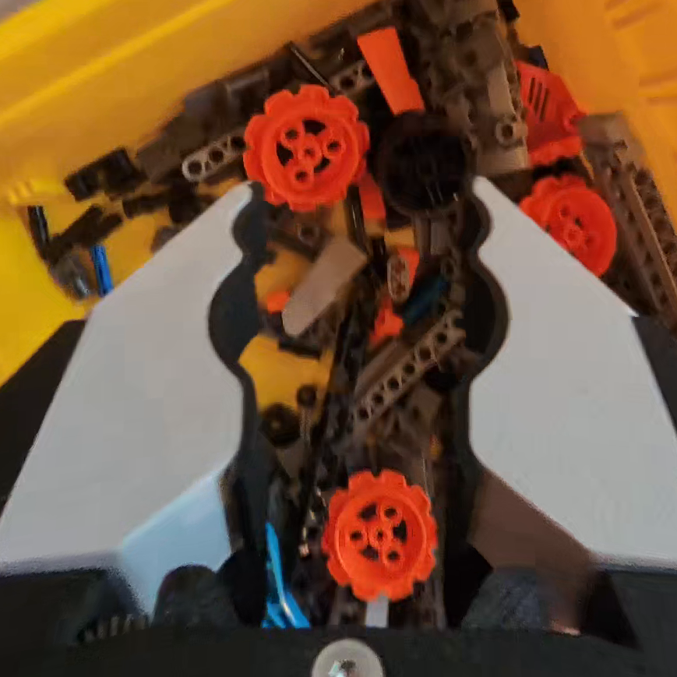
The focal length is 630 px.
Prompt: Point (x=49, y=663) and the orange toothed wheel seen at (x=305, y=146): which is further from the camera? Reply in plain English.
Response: I think the orange toothed wheel seen at (x=305, y=146).

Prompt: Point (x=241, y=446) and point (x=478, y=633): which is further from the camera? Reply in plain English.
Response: I think point (x=241, y=446).

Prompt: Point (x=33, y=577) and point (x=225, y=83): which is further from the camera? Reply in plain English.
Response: I think point (x=225, y=83).

